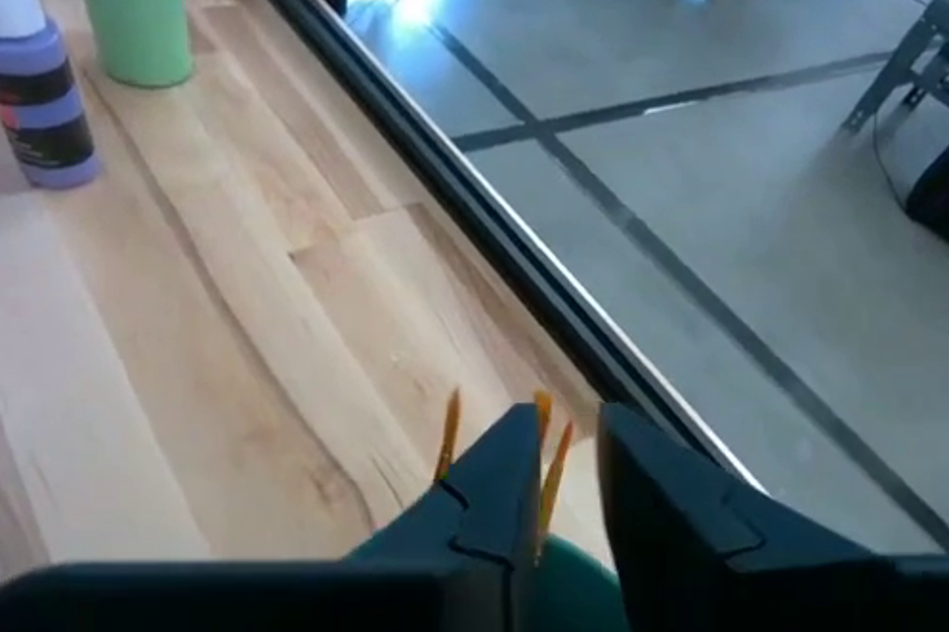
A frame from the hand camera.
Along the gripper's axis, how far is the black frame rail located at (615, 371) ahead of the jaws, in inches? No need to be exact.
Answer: 7 inches or so.
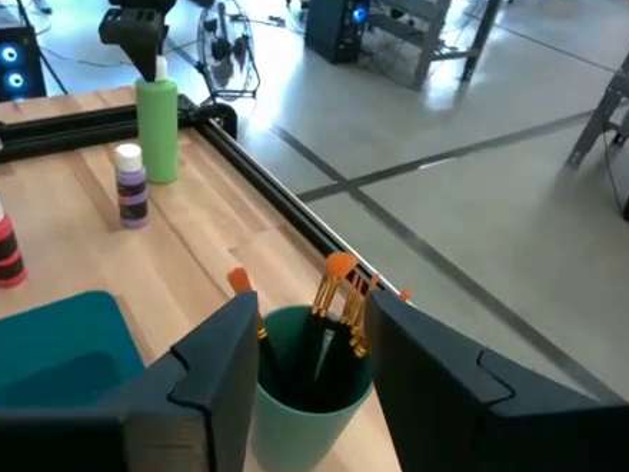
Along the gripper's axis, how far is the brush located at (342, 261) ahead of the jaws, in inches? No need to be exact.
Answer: 8 inches or so.
